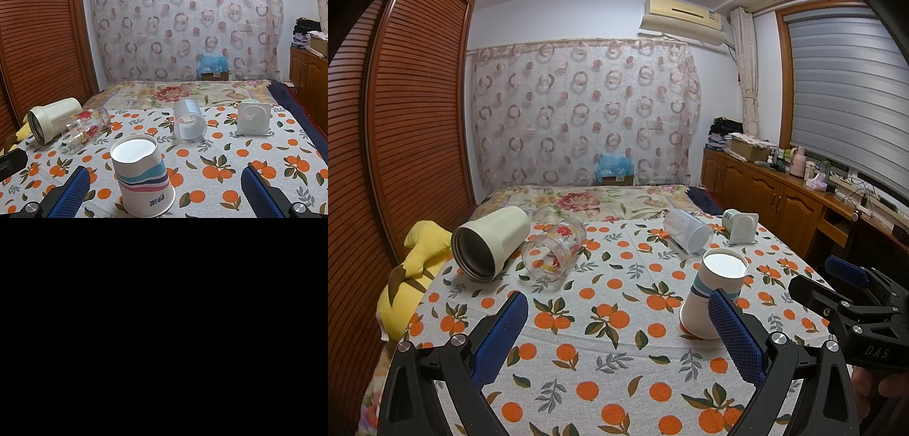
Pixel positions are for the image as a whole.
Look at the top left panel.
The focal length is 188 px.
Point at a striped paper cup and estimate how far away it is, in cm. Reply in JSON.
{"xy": [144, 176], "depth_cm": 18.6}
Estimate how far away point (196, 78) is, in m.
2.213
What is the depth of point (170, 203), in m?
0.217
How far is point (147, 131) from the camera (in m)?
0.392
